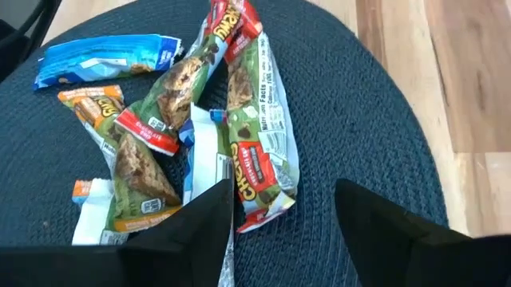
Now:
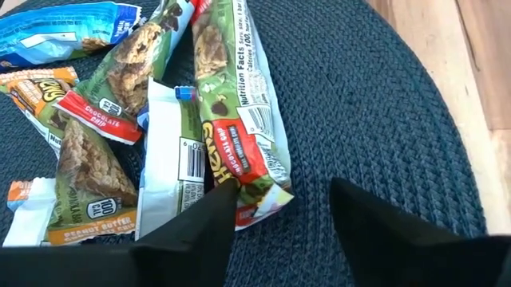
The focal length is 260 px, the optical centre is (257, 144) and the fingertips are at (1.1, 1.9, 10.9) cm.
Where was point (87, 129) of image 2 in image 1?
[138, 141]
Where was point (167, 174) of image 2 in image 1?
[207, 181]
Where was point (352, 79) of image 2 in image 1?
[354, 112]
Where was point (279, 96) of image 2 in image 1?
[294, 123]
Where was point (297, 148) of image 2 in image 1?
[307, 166]
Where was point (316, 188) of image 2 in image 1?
[322, 198]
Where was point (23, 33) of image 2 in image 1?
[83, 57]
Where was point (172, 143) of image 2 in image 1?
[211, 157]
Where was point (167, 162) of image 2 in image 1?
[207, 172]
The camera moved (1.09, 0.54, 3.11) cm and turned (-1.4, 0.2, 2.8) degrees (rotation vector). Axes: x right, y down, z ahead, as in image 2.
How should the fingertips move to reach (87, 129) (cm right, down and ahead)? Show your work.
Match in image 1: (138, 141)
Lens distortion: small
With the camera's turn undone = (138, 141) rotated by (1.4, -0.2, -2.8) degrees = (137, 140)
Parallax in x = 137 - 87 = 50 px
Pixels from centre = 137 - 257 = -120 px
Depth = (focal length * move right - pixels from centre * move ahead) / parallax = (260 * 1.09 - (-120) * 3.11) / 50 = (283.4 - (-373.2)) / 50 = 656.6 / 50 = 13.1 cm
Right of the camera = (x - centre x) * depth / focal length = (87 - 257) * 13.1 / 260 = -8.6 cm
Down from the camera = (y - centre y) * depth / focal length = (129 - 144) * 13.1 / 260 = -0.8 cm
From the fingertips = (right, down, depth) - fingertips = (-8.6, -0.8, 13.1) - (1.1, 1.9, 10.9) = (-9.7, -2.7, 2.2) cm
Is that point where the fingertips would close? no
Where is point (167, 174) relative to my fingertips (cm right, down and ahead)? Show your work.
Match in image 1: (207, 181)
Lens distortion: small
With the camera's turn undone = (207, 181) rotated by (1.4, -0.2, -2.8) degrees = (208, 177)
Parallax in x = 208 - 167 = 41 px
Pixels from centre = 208 - 257 = -49 px
Depth = (focal length * move right - pixels from centre * move ahead) / parallax = (260 * 1.09 - (-49) * 3.11) / 41 = (283.4 - (-152.39)) / 41 = 435.79 / 41 = 10.6 cm
Right of the camera = (x - centre x) * depth / focal length = (167 - 257) * 10.6 / 260 = -3.7 cm
Down from the camera = (y - centre y) * depth / focal length = (174 - 144) * 10.6 / 260 = 1.2 cm
From the fingertips = (right, down, depth) - fingertips = (-3.7, 1.2, 10.6) - (1.1, 1.9, 10.9) = (-4.8, -0.7, -0.3) cm
Is that point where the fingertips would close? maybe
